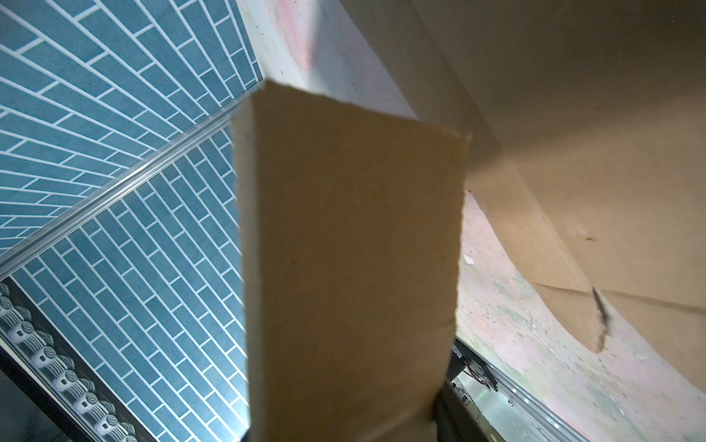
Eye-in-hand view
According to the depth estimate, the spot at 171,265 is 71.1 centimetres from the camera.
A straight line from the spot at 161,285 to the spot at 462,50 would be 87.9 centimetres long.
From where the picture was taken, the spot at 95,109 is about 46.3 centimetres away.
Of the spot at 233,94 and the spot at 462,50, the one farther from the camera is the spot at 233,94.
